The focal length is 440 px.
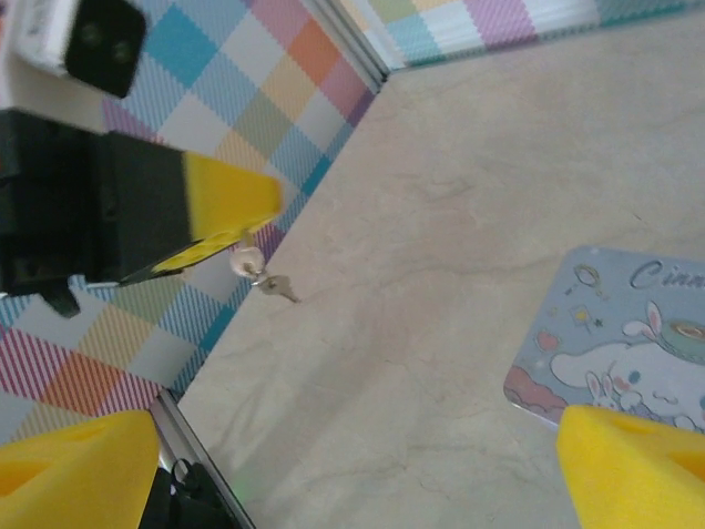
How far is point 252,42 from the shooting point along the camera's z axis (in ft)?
2.415

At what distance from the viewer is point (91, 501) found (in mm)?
72

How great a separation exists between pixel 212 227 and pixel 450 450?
312 mm

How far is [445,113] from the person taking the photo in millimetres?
655

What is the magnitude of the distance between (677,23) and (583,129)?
149mm

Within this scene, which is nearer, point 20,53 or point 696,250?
point 20,53

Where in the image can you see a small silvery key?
[276,288]

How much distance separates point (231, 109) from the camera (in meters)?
0.736

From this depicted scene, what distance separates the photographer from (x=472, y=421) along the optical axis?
1.258 ft

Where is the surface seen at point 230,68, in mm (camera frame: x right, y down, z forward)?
(-204, -327, 722)

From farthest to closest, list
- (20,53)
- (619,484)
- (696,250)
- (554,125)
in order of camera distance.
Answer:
(554,125)
(696,250)
(20,53)
(619,484)

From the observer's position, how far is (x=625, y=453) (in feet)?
0.235

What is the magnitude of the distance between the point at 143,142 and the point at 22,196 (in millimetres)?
46

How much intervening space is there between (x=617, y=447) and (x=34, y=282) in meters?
0.190

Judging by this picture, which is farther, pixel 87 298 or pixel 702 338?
pixel 87 298

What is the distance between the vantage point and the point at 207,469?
57.0cm

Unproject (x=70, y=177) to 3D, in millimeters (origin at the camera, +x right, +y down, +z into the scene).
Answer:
(-111, -34, 170)

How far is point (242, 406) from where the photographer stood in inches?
23.46
